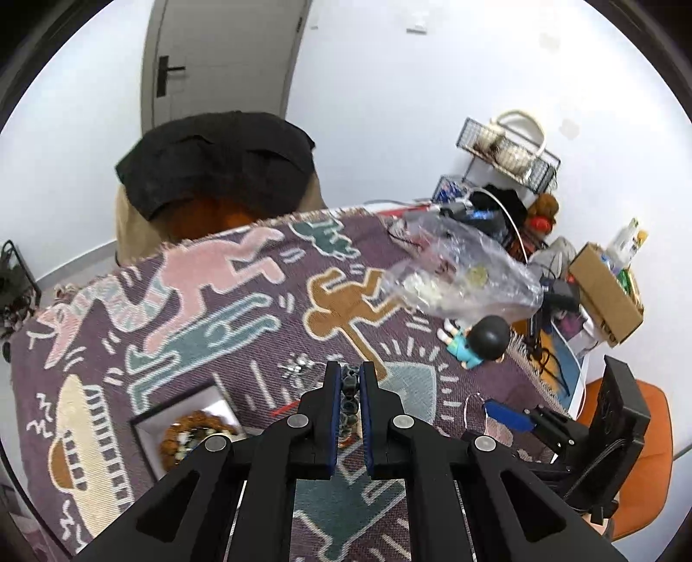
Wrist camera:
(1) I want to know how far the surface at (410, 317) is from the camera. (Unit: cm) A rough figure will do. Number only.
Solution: 41
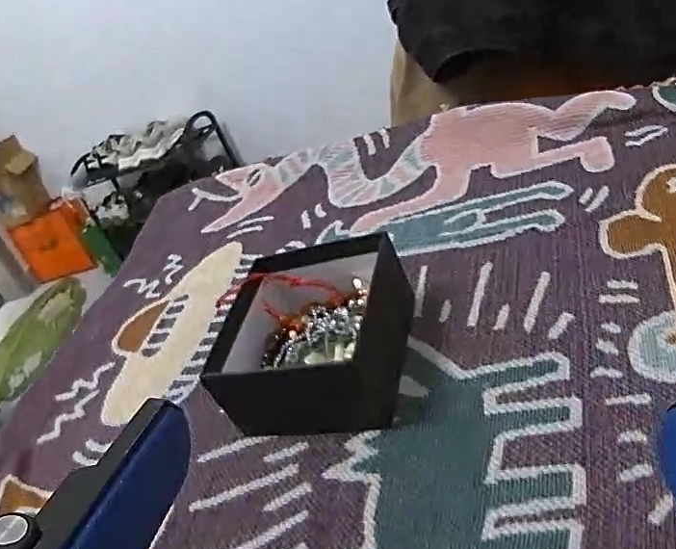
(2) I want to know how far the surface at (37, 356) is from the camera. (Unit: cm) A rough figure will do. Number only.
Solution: 221
